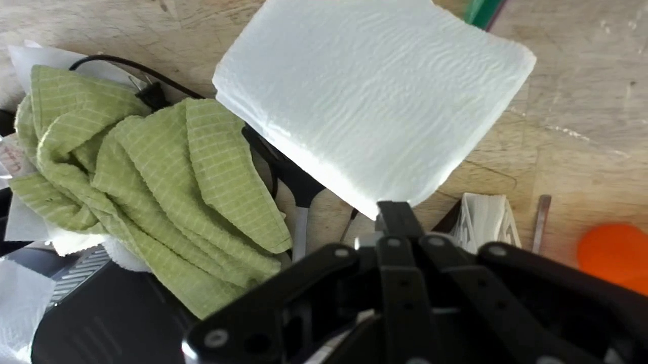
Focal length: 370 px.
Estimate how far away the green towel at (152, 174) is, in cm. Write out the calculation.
Physical size ≈ 29.8 cm
Edge pixels: (29, 95), (276, 253)
Size in pixels = √((276 − 29)² + (253 − 95)²) = 293 px
Depth = focal length × physical size / size in pixels = 370 × 29.8 / 293 = 37.6 cm
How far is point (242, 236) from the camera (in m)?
0.423
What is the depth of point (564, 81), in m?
0.298
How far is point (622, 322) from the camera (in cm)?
9.1
